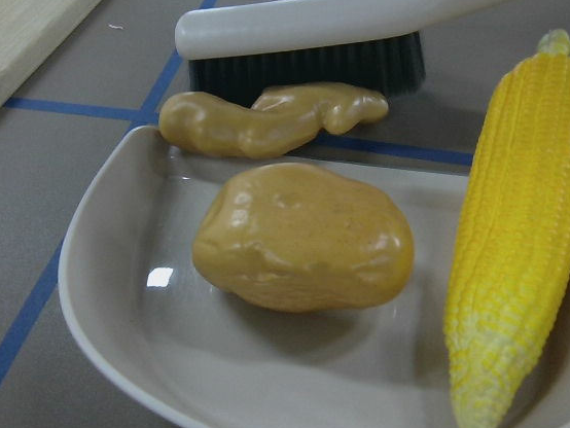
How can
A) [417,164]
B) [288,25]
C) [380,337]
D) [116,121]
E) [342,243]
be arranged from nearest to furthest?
[342,243] < [380,337] < [288,25] < [417,164] < [116,121]

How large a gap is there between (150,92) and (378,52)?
0.502 ft

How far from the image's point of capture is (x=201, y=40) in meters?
0.252

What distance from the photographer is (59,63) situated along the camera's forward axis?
346 millimetres

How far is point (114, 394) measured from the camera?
204 millimetres

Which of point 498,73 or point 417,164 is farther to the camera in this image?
point 498,73

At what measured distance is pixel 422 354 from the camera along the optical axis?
8.02 inches

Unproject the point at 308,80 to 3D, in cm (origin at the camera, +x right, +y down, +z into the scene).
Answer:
(1.3, -7.6, 27.2)

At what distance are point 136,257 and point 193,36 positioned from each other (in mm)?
119

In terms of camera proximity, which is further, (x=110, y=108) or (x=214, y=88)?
(x=110, y=108)

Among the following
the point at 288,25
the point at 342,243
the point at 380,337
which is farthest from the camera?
the point at 288,25

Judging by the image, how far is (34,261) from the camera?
0.807 feet

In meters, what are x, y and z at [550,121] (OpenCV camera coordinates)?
(0.115, -0.040, 0.204)

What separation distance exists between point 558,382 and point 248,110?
188 mm

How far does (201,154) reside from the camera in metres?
0.265

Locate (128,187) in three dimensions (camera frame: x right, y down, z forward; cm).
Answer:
(-8.0, -1.3, 24.8)

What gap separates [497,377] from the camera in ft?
0.551

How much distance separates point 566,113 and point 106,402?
231 mm

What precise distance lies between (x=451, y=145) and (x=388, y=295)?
0.132 meters

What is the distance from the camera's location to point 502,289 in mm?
175

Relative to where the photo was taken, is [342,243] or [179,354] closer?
[342,243]

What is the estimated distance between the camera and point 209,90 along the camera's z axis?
0.280 metres
